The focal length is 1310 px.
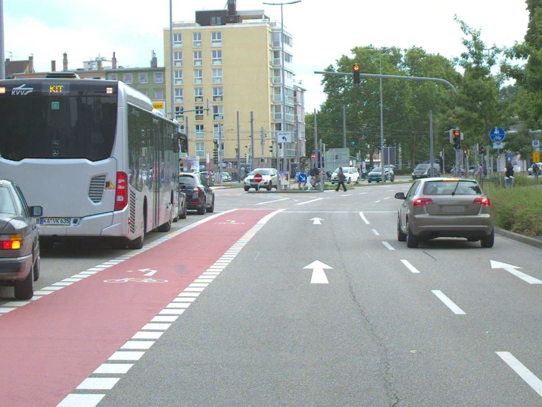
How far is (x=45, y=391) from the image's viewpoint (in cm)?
906

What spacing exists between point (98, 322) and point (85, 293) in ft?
10.6

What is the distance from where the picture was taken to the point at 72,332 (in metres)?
12.4

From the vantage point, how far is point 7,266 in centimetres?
1434

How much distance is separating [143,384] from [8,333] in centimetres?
332

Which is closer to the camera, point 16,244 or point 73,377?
point 73,377

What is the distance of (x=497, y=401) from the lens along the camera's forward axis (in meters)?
8.86

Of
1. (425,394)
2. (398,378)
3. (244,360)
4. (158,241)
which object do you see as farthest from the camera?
(158,241)

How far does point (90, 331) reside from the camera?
40.8 feet

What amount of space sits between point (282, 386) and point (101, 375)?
140cm

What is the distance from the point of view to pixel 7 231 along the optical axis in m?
14.4

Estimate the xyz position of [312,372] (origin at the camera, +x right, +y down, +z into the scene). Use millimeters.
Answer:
(315, 1284, 9998)

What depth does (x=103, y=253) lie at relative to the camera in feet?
80.9

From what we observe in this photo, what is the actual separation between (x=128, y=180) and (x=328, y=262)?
381cm

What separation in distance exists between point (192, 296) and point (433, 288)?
3357 millimetres

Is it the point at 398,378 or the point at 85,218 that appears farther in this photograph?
the point at 85,218

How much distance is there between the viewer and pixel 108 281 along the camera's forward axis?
60.3ft

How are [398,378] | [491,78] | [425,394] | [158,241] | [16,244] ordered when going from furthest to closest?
[491,78], [158,241], [16,244], [398,378], [425,394]

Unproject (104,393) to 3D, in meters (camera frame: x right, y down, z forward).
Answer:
(-1.16, 1.31, 9.08)

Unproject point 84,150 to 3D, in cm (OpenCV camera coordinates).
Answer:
(-328, -93, 2304)

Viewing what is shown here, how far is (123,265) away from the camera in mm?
21491

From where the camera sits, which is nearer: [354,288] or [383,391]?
[383,391]

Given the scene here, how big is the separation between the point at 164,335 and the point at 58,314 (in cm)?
217
